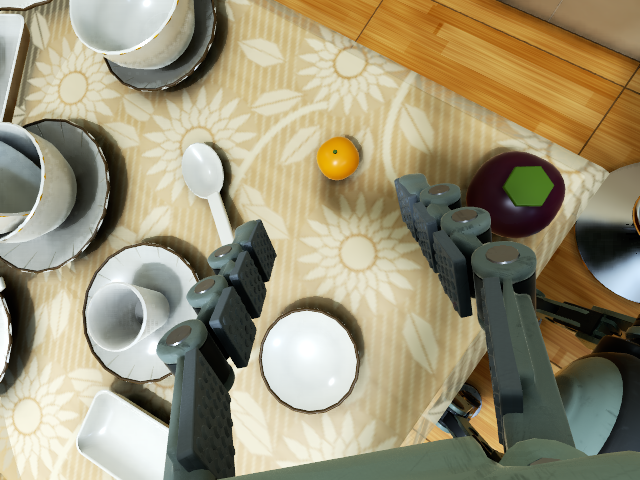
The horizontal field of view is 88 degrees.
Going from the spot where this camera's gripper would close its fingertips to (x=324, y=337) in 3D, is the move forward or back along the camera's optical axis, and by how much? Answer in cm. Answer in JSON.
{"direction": "forward", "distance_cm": 12.0}

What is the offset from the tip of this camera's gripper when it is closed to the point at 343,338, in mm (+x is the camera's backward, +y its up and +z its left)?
(-110, -79, -12)

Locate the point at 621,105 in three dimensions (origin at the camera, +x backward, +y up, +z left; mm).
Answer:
(-913, 368, -826)

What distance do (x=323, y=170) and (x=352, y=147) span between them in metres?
0.029

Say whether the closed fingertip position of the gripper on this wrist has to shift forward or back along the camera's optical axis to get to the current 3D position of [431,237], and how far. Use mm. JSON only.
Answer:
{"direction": "back", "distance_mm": 34}

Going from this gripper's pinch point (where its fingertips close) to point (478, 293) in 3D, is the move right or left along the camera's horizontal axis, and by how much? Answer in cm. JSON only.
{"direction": "right", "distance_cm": 3.7}

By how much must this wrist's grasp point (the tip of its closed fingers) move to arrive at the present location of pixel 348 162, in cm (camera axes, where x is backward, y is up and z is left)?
(-10.7, 5.7, -1.6)

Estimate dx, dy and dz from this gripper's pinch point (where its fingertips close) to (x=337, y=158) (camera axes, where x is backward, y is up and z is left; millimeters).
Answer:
(-105, 60, -7)

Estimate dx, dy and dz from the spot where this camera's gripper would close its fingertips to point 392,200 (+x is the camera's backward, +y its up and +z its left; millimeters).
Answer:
(-126, 30, -54)

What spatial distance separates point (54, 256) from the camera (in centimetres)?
31.7

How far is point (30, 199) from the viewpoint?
12.05 inches

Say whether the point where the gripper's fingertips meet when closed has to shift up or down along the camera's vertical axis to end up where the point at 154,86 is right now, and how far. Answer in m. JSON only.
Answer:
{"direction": "up", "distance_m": 0.140}

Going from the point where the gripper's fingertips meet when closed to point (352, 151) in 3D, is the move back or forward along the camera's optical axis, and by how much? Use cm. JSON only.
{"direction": "forward", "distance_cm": 10.8}

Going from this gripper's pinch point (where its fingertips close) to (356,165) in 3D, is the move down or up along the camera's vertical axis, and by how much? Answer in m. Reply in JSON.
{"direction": "up", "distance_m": 0.057}

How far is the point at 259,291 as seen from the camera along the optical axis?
139 mm

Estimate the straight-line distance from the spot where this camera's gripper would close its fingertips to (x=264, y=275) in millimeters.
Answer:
36

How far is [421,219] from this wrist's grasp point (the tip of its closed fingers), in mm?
44

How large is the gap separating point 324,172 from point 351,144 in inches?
1.18

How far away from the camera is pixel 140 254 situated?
0.978 ft

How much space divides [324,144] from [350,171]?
0.096 ft
